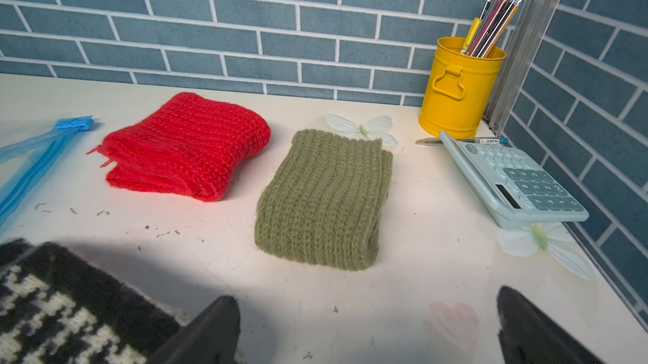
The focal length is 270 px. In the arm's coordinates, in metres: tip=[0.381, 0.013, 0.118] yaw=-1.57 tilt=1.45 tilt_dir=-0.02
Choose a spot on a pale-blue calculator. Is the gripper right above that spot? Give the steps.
Pale-blue calculator: at (522, 195)
Where the gripper would land: below the image
Gap right in the image ≈ 0.185 m
Gap up in the image ≈ 0.165 m
Image right, in the arm's axes = (cos(yaw), sin(yaw)) = (cos(-1.57), sin(-1.57)) = (0.001, -1.000)
Image up, in the arm's axes = (-sin(yaw), cos(yaw)) = (1.000, 0.001)
Move = gap right × image right + gap up × image up = 0.185 × (0.001, -1.000) + 0.165 × (1.000, 0.001) = (0.165, -0.185) m
Target = tip + move = (0.381, 0.013) + (0.165, -0.185) = (0.546, -0.172) m
Distance to move = √(0.165² + (-0.185)²) = 0.248 m
Lined up (within 0.02 m)? 0.248 ≥ 0.02, so no
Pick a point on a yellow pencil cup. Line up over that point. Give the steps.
Yellow pencil cup: at (464, 76)
Where the gripper would land: below the image
Gap right in the image ≈ 0.138 m
Gap up in the image ≈ 0.292 m
Image right, in the arm's axes = (cos(yaw), sin(yaw)) = (cos(-1.57), sin(-1.57)) = (0.001, -1.000)
Image up, in the arm's axes = (-sin(yaw), cos(yaw)) = (1.000, 0.001)
Move = gap right × image right + gap up × image up = 0.138 × (0.001, -1.000) + 0.292 × (1.000, 0.001) = (0.292, -0.138) m
Target = tip + move = (0.381, 0.013) + (0.292, -0.138) = (0.673, -0.125) m
Distance to move = √(0.292² + (-0.138)²) = 0.323 m
Already lined up (within 0.02 m)? 0.323 ≥ 0.02, so no
